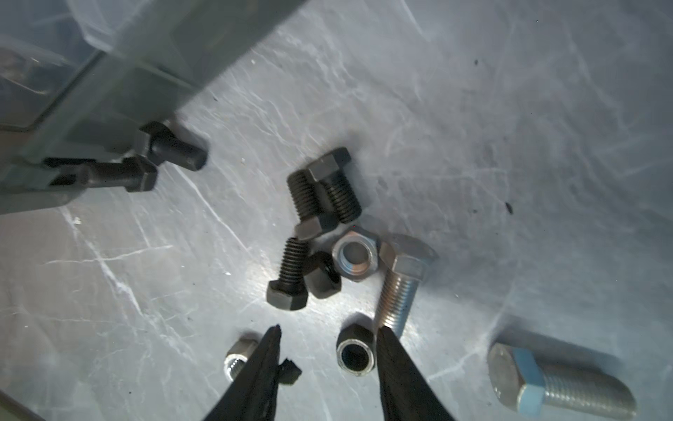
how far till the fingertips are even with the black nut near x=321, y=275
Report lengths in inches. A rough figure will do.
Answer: 1 in
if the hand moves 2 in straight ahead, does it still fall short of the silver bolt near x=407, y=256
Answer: No
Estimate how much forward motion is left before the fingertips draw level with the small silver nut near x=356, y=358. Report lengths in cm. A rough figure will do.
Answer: 2 cm
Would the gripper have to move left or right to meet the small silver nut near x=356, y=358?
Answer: Right
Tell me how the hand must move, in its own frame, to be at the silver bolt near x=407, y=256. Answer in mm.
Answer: 35 mm right, 22 mm up and 20 mm forward
